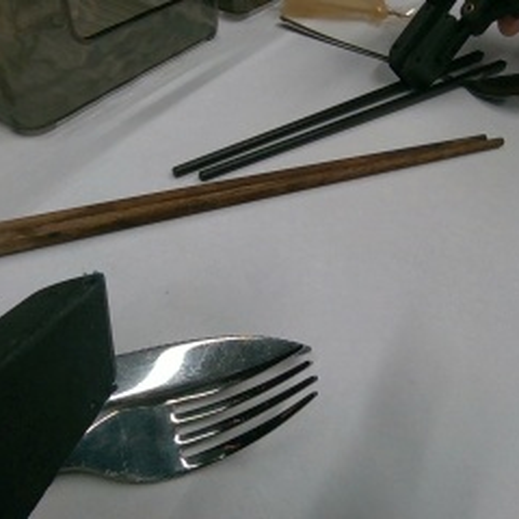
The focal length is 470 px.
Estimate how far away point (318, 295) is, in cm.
17.6
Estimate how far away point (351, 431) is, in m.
0.144
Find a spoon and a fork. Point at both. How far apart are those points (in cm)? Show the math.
Spoon: at (494, 89), depth ~ 28.7 cm
Fork: at (171, 429), depth ~ 13.3 cm
Difference in the image plane ~ 21.9 cm
Depth difference = 28.7 - 13.3 = 15.4 cm
Total distance = sqrt(difference in the image plane**2 + depth difference**2) = sqrt(21.9**2 + 15.4**2) = 26.8 cm
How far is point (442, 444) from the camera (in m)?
0.145
